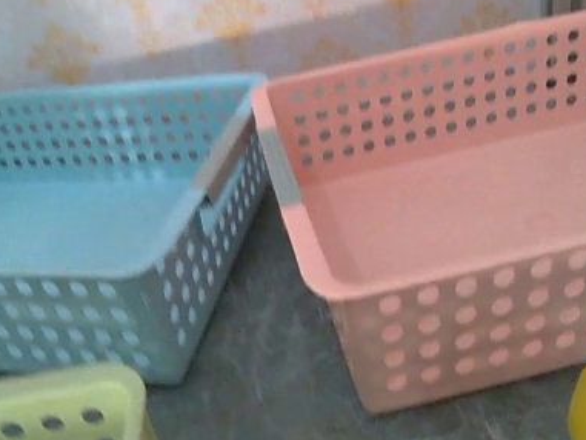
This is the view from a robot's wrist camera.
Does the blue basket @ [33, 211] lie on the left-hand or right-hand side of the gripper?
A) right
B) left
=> B
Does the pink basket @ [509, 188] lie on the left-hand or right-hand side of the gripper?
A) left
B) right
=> B
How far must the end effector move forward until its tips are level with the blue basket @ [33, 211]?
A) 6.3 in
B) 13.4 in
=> B
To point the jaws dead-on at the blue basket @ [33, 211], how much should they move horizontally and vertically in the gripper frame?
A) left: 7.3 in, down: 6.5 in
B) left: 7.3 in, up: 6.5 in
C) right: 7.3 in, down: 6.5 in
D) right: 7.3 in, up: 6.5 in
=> A
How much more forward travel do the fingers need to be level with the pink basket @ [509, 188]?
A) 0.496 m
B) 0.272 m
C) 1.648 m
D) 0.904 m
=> B
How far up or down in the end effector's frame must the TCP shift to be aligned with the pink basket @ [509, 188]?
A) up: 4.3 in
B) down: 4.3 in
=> B
